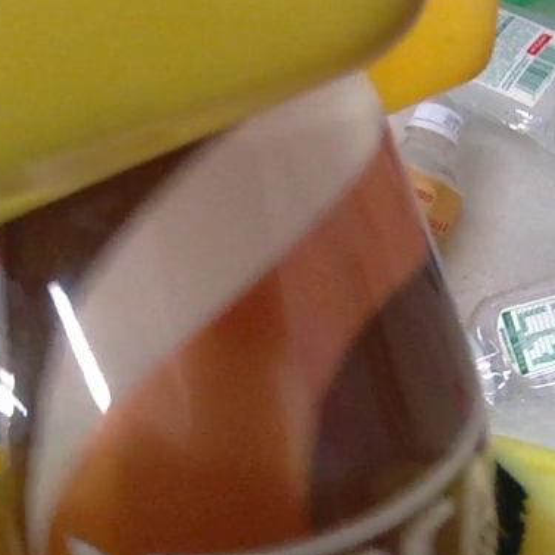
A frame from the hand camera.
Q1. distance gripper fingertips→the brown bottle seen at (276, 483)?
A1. About 41 mm

